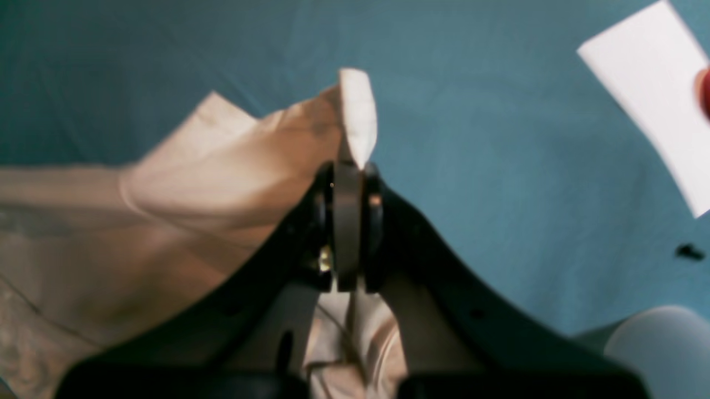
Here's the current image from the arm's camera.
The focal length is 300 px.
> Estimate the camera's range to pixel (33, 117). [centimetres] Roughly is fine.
27
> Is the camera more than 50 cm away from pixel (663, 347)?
no
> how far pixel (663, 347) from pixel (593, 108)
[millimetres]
165
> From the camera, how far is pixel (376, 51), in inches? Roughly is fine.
9
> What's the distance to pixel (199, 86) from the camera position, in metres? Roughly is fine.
0.25
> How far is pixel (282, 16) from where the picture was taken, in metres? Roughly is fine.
0.24
